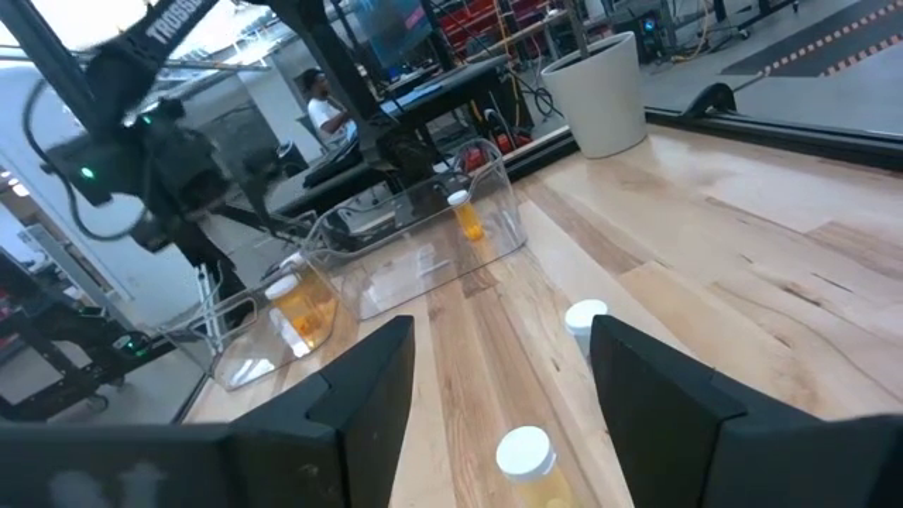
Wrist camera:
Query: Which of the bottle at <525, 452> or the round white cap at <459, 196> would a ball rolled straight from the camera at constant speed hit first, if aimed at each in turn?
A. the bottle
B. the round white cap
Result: A
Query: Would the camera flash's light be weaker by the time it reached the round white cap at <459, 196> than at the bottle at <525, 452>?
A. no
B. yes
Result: B
